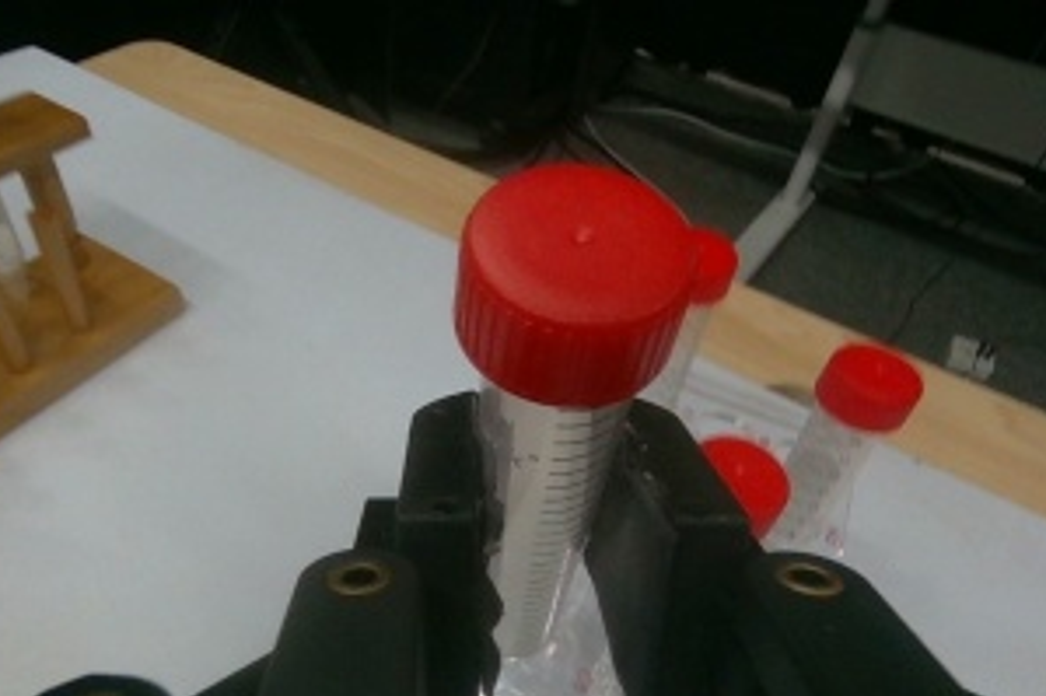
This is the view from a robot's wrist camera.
Q: depth from camera for the red cap seen at (575, 253)
Use a full sentence.
A: The red cap seen at (575, 253) appears at a camera distance of 5.4 cm.
Q: open gripper how much for the red cap seen at (575, 253)? Use a full sentence.
A: The breadth of the red cap seen at (575, 253) is about 1.6 cm.
